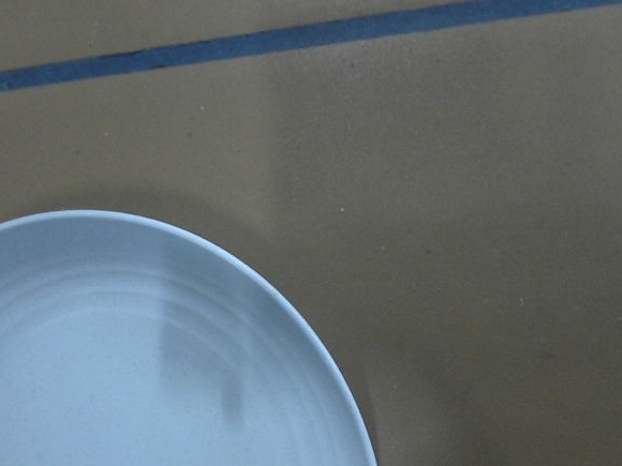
Quick one: depth of pixel (522, 214)? I need it in inches. Digits only. 7.6
depth from camera for pixel (49, 282)
I need it in inches. Digits only. 8.3
Find the distance between pixel (420, 15) and the camera. I need it in inches. Digits only. 8.1
Distance of pixel (504, 296) from the lens? I need it in inches. Digits only. 7.6
Tell me how far it is between pixel (522, 214) and pixel (319, 78). I need it in inches. Digits only. 3.9
Give the depth of pixel (106, 455) relative to the camera. I need it in inches. Digits only. 8.1
What's the camera depth reading for pixel (319, 78)? I need it in inches. Digits only. 8.3
Estimate the camera's range to pixel (92, 40). I need it in inches. Digits only. 9.0
